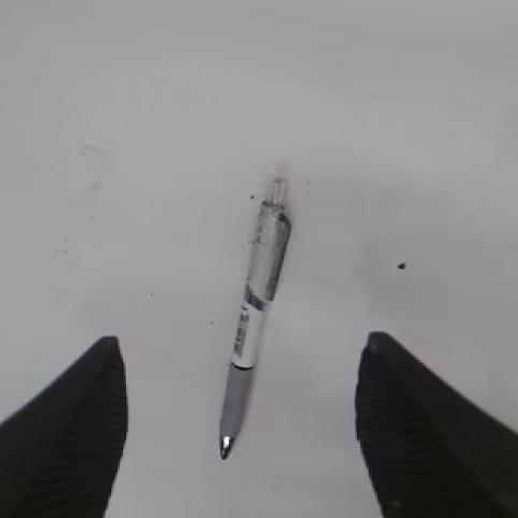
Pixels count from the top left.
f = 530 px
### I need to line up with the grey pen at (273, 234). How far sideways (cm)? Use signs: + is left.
-1.9

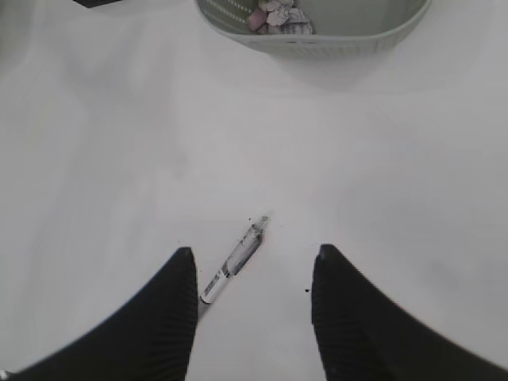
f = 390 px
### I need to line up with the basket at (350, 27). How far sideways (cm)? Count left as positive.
-8.3

